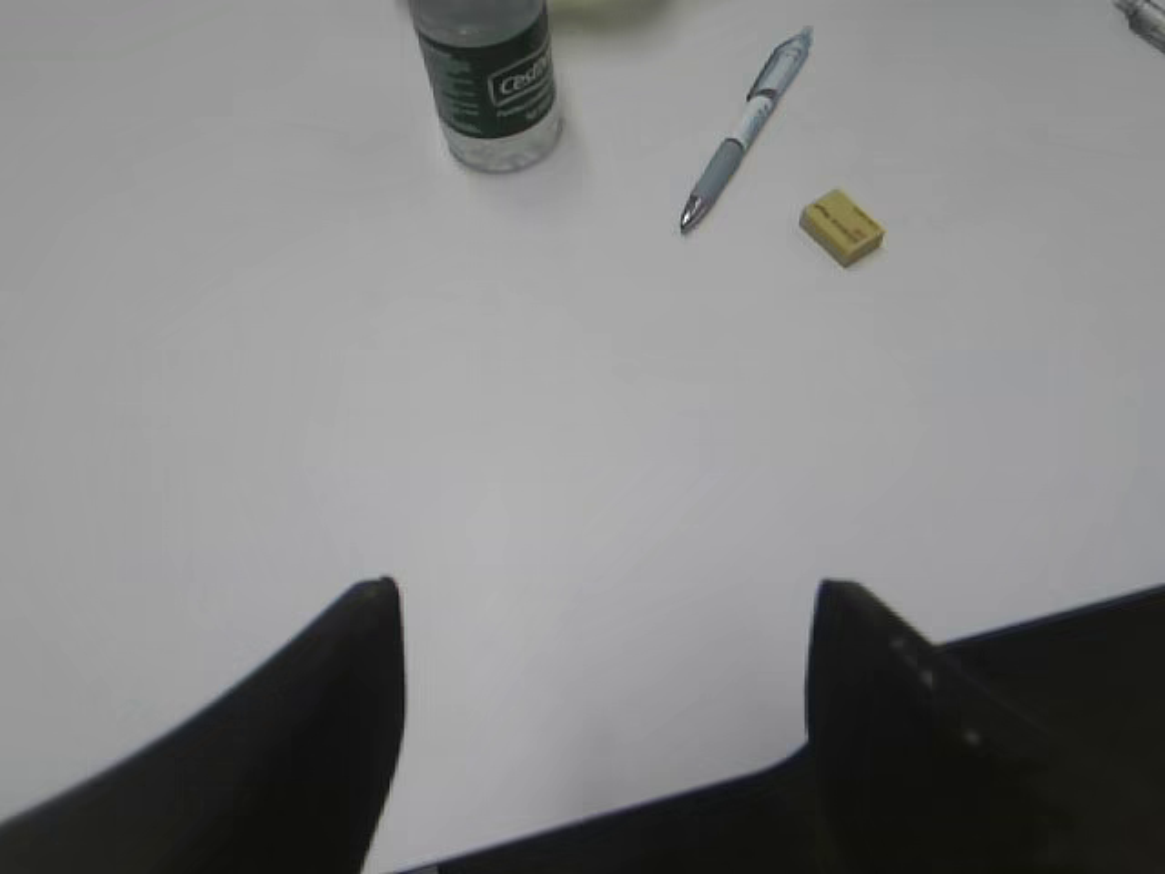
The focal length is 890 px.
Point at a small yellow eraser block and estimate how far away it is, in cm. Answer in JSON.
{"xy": [834, 219], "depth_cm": 40.3}
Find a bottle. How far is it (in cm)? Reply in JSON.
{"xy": [483, 46], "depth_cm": 37.2}
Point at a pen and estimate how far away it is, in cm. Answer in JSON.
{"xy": [787, 59], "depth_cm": 45.5}
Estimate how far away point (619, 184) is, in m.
0.432
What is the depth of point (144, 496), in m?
0.365
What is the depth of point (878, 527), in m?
0.344
